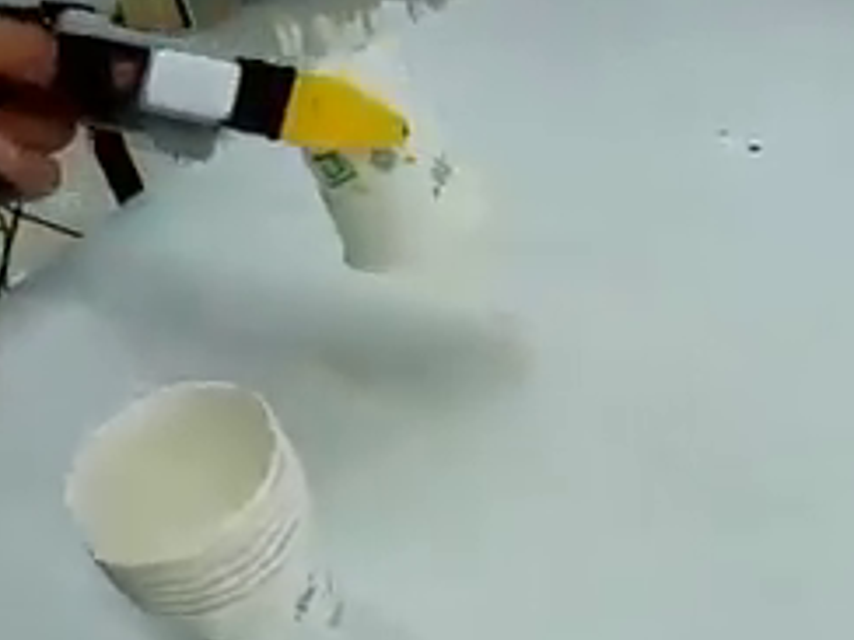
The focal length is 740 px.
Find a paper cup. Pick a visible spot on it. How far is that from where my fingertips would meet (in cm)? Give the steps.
Where the fingertips would meet: at (439, 633), depth ~ 12.8 cm
Paper cup: at (400, 208), depth ~ 30.5 cm
Forward = object depth - fingertip depth = 30.5 - 12.8 = 17.7 cm
Right of the fingertips ~ -0.2 cm
Down from the fingertips ~ -10.8 cm
Distance = sqrt(forward**2 + right**2 + down**2) = sqrt(17.7**2 + (-0.2)**2 + (-10.8)**2) = 20.7 cm
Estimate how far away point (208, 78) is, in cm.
23.7
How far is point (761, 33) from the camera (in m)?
0.690
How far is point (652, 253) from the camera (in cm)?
42.8
